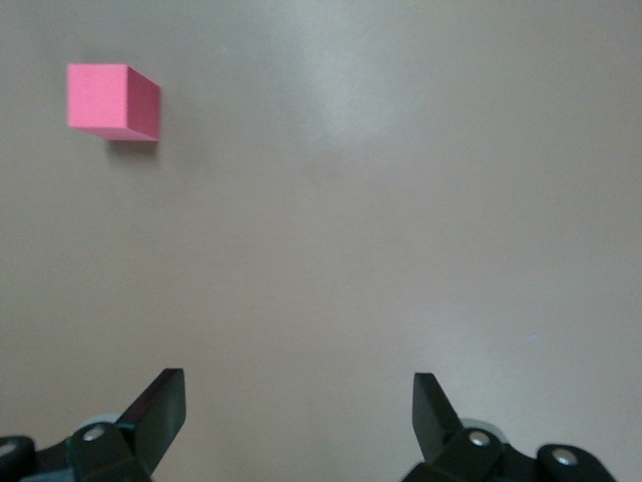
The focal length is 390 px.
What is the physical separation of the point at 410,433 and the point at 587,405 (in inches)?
7.08

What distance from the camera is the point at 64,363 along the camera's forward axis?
447mm

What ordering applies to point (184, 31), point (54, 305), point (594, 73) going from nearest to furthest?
point (594, 73), point (184, 31), point (54, 305)

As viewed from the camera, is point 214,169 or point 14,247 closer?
point 214,169

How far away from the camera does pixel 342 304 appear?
1.348 ft

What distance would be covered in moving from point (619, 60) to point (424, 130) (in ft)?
0.634

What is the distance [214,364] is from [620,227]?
442 mm

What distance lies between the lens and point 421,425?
12.8 cm

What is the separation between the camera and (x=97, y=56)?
423mm

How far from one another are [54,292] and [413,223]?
41.2 centimetres

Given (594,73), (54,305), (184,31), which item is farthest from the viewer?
(54,305)

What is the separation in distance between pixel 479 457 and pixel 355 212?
0.324 m

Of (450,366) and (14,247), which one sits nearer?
(450,366)

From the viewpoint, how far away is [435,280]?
15.73 inches

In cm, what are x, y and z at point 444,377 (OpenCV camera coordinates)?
(12.6, 13.7, 40.4)

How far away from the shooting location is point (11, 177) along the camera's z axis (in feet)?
1.449

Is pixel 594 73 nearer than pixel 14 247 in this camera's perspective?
Yes

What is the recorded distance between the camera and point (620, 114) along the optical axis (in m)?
0.374

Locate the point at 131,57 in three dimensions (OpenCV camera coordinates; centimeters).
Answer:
(-20.9, -20.4, 42.0)

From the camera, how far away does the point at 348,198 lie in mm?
404

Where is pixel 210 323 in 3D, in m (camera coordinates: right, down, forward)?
(-0.125, 0.086, 0.426)

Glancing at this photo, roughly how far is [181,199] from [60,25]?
234mm

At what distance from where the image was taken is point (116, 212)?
43.1cm
